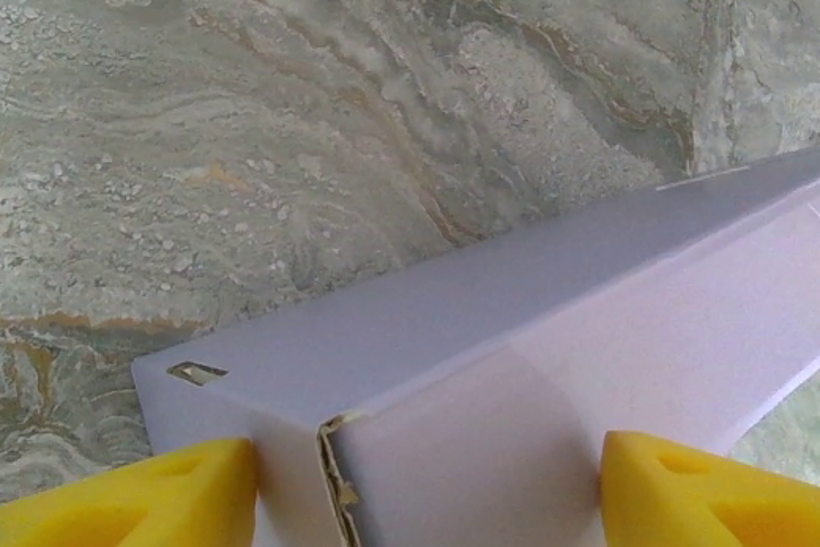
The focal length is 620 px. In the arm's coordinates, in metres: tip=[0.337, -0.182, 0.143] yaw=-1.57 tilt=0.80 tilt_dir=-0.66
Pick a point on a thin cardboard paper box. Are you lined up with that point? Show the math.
Thin cardboard paper box: at (428, 407)
Where the gripper would land if it went straight down: (424, 471)
Error right in the image ≈ -0.006 m
Error up in the image ≈ 0.010 m
Image right, in the arm's axes = (cos(yaw), sin(yaw)) = (cos(-1.57), sin(-1.57)) = (0.001, -1.000)
Image up, in the arm's axes = (-sin(yaw), cos(yaw)) = (1.000, 0.001)
Move = error right * image right + error up * image up = -0.006 * (0.001, -1.000) + 0.010 * (1.000, 0.001) = (0.010, 0.006) m
New position = tip + move = (0.337, -0.182) + (0.010, 0.006) = (0.347, -0.176) m
Length of the move = sqrt(0.010^2 + 0.006^2) = 0.012 m
Lined up (within 0.02 m)? 0.012 < 0.02, so yes
